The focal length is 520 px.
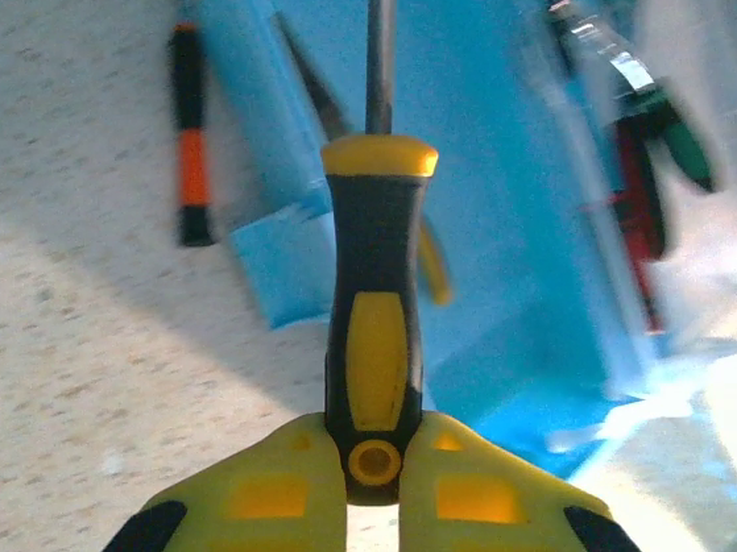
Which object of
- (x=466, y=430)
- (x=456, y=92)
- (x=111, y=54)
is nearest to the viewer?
(x=466, y=430)

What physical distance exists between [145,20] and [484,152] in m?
0.187

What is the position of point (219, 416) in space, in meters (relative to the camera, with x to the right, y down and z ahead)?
(-0.064, 0.061, 0.222)

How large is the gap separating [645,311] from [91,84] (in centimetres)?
24.7

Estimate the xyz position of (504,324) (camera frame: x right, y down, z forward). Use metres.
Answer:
(0.079, 0.028, 0.298)

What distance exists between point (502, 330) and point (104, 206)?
21.4 cm

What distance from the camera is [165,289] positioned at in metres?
0.214

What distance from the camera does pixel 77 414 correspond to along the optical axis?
197 mm

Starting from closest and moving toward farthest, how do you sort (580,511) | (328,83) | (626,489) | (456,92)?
(580,511)
(328,83)
(456,92)
(626,489)

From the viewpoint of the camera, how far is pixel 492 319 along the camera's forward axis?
0.294m

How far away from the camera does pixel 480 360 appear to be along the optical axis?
288mm

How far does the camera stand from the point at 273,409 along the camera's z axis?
9.20 inches

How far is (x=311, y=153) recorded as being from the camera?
17.1 cm

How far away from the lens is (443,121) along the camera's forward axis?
0.284 m

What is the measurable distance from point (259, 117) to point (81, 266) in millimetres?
91

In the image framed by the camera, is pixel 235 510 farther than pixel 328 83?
No

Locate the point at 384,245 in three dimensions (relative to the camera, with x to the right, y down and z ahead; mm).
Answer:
(2, -5, 76)

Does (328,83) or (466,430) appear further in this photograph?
(328,83)

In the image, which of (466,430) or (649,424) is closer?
(466,430)

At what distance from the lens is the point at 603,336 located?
22.5cm

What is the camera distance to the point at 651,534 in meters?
0.357

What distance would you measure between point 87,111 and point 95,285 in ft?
0.230

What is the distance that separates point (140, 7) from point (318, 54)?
81 mm
